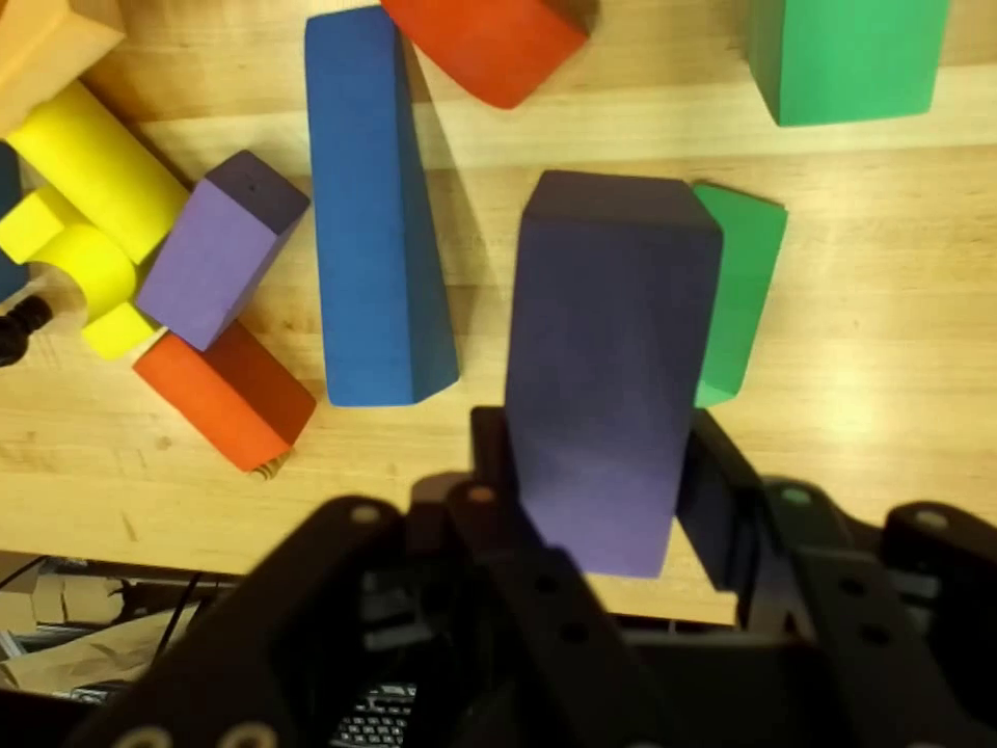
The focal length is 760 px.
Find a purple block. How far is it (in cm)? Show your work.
Pixel: (612, 332)
Endpoints: (507, 365), (695, 383)
Size in the image = √((695 - 507)² + (383 - 365)²) = 189 px
True size ≈ 3.6 cm
Distance from the camera = focal length × true size / size in the image = 760 × 3.6 / 189 = 14.5 cm
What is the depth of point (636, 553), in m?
0.159
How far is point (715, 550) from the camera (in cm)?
14.4
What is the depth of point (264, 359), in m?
0.377
